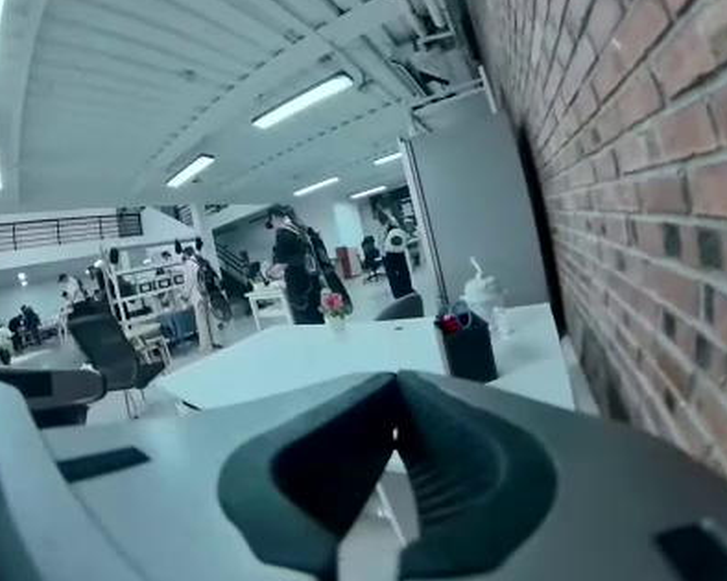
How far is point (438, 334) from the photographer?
53.8 centimetres

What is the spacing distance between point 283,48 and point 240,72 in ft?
1.700

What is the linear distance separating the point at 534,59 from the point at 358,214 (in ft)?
13.372

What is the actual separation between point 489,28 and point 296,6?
5.129 ft

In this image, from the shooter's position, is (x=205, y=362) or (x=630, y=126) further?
(x=205, y=362)

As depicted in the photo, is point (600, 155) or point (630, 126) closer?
point (630, 126)

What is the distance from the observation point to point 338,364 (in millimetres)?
815

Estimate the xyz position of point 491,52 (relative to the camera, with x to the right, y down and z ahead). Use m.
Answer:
(0.762, -1.422, 1.187)

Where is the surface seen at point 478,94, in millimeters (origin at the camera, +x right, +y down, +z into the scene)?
(770, -1305, 1481)

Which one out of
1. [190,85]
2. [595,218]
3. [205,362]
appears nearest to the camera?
[595,218]

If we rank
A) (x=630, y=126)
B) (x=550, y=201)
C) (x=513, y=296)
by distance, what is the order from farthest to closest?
(x=513, y=296)
(x=550, y=201)
(x=630, y=126)

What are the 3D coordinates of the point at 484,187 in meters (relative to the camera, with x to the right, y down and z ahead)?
(0.555, -0.463, 1.143)

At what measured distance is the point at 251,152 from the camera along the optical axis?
13.395ft

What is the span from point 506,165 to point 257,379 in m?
1.286

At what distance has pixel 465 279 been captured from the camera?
1300 millimetres

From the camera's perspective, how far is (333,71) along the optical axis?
2.433 metres

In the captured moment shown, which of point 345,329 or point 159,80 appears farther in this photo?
point 159,80

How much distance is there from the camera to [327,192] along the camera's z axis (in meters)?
4.531

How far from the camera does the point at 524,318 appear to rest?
0.710 meters

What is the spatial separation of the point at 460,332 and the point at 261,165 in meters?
5.130

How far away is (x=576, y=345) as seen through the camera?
993 millimetres

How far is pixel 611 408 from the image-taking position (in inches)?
22.05

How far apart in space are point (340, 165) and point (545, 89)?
422.9 centimetres
